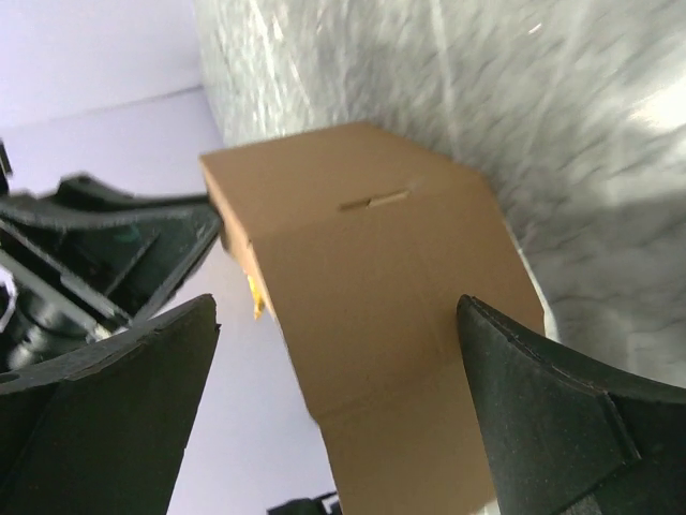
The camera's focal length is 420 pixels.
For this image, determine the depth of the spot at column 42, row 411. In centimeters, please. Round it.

7

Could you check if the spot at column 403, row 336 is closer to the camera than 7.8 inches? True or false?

true

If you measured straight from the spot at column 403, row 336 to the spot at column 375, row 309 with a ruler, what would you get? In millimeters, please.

13

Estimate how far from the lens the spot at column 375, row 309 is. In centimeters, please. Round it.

14

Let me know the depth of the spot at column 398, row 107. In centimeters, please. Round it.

22

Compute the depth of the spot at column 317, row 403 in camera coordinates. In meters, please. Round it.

0.13

